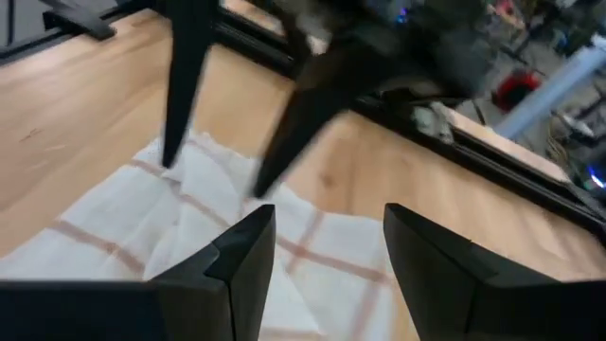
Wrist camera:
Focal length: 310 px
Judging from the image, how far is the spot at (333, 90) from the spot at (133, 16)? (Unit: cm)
Estimated: 37.2 centimeters.
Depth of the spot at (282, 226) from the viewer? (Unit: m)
Roughly 0.249 meters.
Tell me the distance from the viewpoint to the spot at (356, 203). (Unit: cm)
Looks like 30.3 centimeters.
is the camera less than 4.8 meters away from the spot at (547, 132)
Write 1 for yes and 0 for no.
1
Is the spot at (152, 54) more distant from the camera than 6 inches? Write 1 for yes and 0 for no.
1
